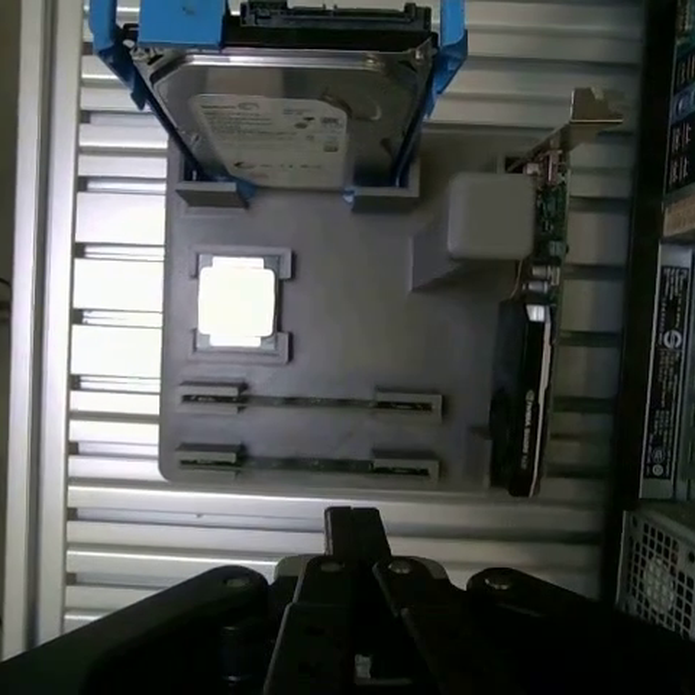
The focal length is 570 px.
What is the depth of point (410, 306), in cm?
32.7
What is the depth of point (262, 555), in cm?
34.5
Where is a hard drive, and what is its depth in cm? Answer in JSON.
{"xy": [280, 125], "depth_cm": 23.1}
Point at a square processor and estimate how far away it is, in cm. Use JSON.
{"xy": [238, 304], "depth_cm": 31.7}
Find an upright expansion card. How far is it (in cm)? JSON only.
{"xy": [527, 371], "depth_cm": 25.5}
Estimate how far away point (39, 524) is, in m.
0.35
